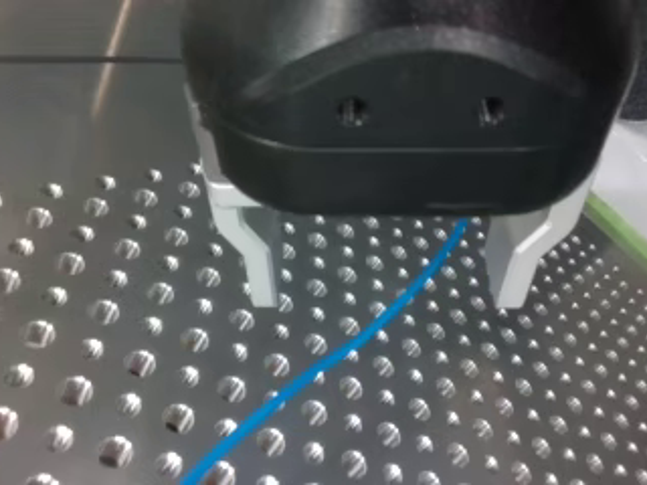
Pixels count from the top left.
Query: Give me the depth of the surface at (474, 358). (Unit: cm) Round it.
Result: 26 cm
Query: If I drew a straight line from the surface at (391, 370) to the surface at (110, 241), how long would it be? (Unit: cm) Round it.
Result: 11 cm
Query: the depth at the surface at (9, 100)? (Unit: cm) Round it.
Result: 23 cm
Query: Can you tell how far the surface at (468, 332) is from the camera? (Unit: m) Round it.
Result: 0.27 m
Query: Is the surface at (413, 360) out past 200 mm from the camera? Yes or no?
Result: yes
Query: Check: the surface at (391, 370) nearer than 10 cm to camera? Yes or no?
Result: no
